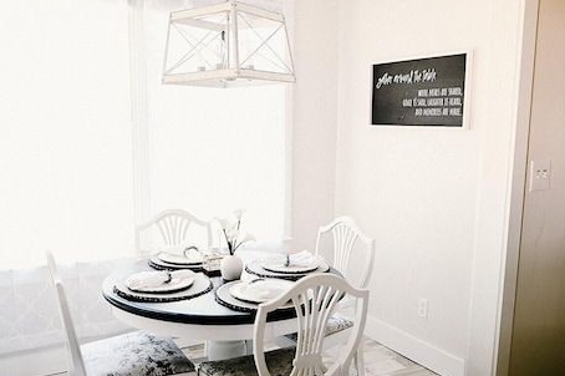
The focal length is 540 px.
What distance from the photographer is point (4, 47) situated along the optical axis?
9.46 feet

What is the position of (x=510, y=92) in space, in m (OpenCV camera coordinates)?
(0.96, -0.40, 2.26)

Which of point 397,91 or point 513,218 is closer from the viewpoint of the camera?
point 513,218

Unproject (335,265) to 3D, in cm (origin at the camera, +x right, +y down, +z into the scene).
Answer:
(31, 46, 312)

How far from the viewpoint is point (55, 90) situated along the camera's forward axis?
9.86 ft

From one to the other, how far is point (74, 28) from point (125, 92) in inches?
16.8

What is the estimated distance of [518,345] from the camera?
2.43 m

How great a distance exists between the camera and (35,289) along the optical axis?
3.04m

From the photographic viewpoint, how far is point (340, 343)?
2.61m

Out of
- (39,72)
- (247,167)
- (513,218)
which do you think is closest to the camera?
(513,218)

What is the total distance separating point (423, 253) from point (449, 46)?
1241 millimetres

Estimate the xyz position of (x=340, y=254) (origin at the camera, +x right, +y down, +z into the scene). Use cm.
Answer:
(34, 39, 310)

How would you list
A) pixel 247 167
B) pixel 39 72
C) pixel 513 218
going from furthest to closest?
pixel 247 167 > pixel 39 72 > pixel 513 218

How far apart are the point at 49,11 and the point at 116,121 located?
66 cm

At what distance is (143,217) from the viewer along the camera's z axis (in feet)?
10.9

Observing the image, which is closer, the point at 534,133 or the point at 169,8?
the point at 534,133

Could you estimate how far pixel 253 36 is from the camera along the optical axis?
274cm

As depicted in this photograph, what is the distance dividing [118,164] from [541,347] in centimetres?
251

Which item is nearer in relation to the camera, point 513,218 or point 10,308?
point 513,218

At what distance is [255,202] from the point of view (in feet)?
12.3

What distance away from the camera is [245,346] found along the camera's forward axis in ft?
8.57

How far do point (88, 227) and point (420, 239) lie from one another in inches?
78.9

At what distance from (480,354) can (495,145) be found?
0.95 m
